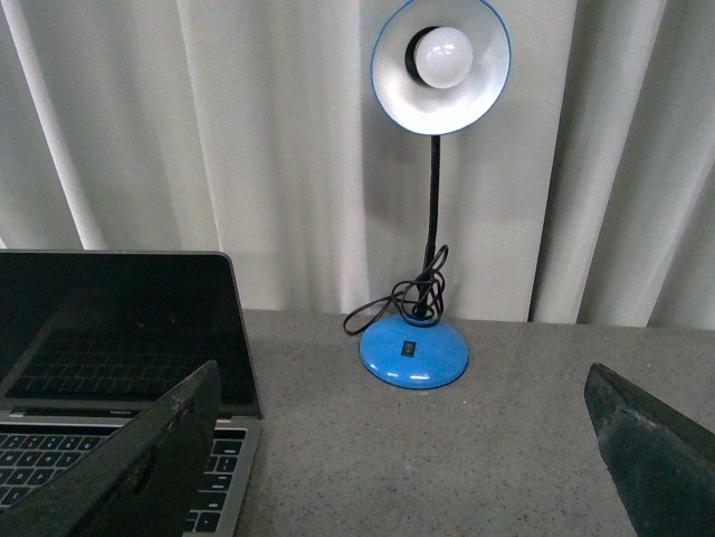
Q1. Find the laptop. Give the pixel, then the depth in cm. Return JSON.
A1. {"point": [113, 370], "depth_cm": 42}

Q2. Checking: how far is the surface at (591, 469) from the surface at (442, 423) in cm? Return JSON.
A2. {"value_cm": 14}

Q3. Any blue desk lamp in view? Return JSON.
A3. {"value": true}

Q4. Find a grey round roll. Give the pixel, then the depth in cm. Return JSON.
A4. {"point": null, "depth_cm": null}

